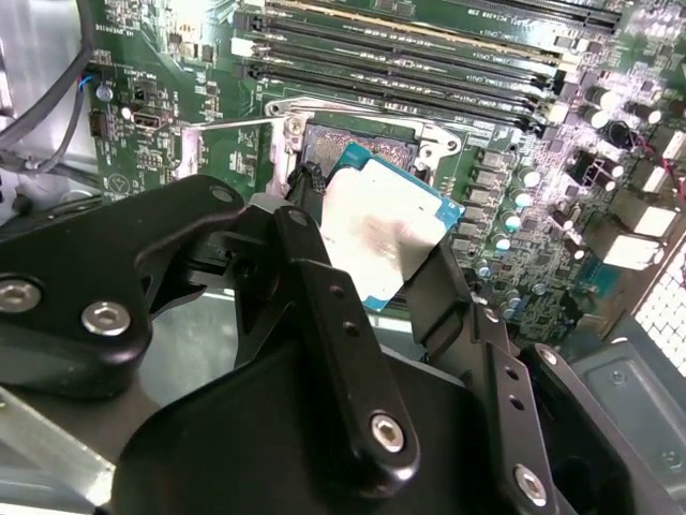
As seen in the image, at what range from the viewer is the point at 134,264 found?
0.075 metres

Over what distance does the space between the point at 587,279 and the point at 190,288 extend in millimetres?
244

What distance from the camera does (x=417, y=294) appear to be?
15.3 centimetres

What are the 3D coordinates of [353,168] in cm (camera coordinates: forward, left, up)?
(13.9, -0.4, 2.8)

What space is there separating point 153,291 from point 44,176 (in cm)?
22.8

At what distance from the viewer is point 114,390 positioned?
0.063 metres

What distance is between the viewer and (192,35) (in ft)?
0.664

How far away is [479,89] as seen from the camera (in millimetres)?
208

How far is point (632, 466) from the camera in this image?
8.7 cm

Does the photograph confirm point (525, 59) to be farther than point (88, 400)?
Yes

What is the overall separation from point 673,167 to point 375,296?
0.559ft

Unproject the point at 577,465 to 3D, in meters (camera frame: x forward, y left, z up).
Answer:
(0.094, -0.053, -0.047)

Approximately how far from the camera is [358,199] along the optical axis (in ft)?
0.470

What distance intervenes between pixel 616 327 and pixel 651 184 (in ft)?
0.270

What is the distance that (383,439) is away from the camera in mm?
62

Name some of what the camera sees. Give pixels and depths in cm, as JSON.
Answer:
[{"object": "socket", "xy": [334, 141], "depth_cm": 22.3}, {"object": "cpu", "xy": [385, 227], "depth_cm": 14.9}]

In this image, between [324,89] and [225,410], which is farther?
[324,89]

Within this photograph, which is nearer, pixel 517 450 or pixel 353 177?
pixel 517 450
